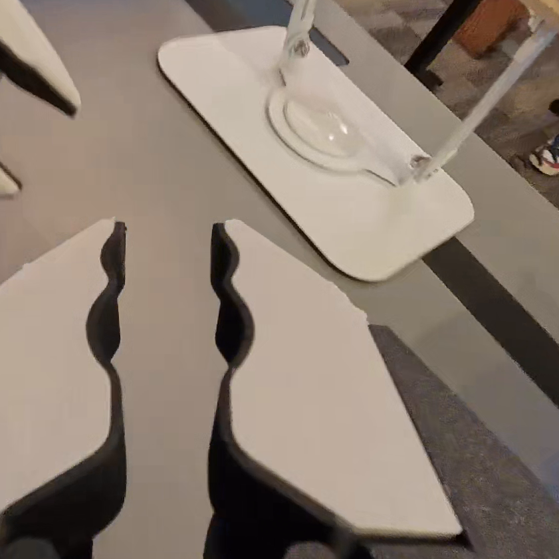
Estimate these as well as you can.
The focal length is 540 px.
Quick sanity check: point (219,94) more than 20 cm out from the camera? Yes
Quick sanity check: point (29,473) more than 10 cm out from the camera? No
Quick sanity check: point (546,274) more than 30 cm out from the camera? Yes
Quick sanity check: point (349,123) more than 60 cm out from the camera? No
Quick sanity check: point (434,533) more than 4 cm out from the camera? Yes
Quick sanity check: point (407,318) more than 14 cm out from the camera? Yes
What depth does the camera see point (512,307) at? Give it in cm. Leave out the unit. 39.3
Distance, point (407,318) to point (546,274)? Give it in cm. Leave out the unit. 15.0
